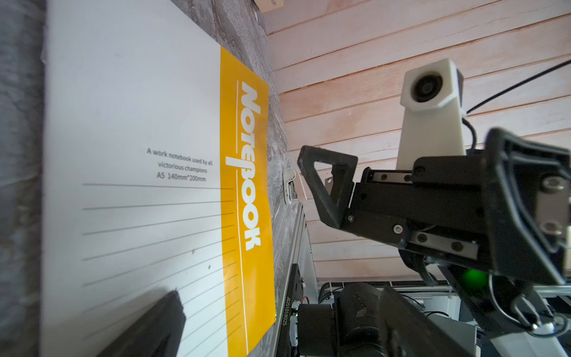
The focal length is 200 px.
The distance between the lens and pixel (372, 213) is 17.5 centimetres.
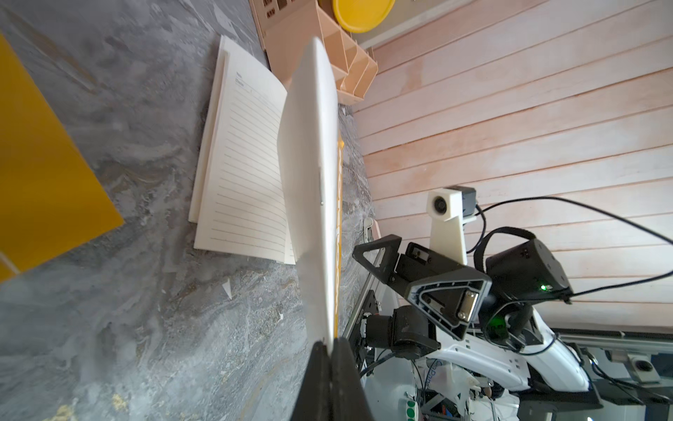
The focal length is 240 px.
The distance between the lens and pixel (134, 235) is 17.7 centimetres.
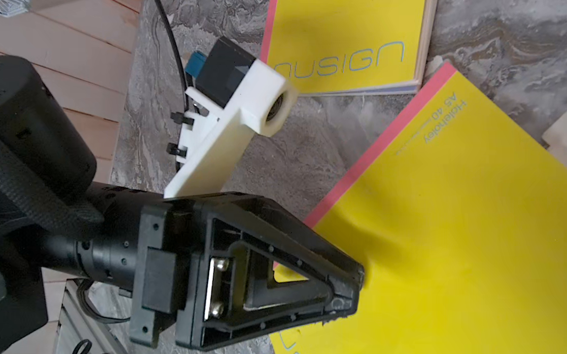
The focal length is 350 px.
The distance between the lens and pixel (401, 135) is 21.2 centimetres.
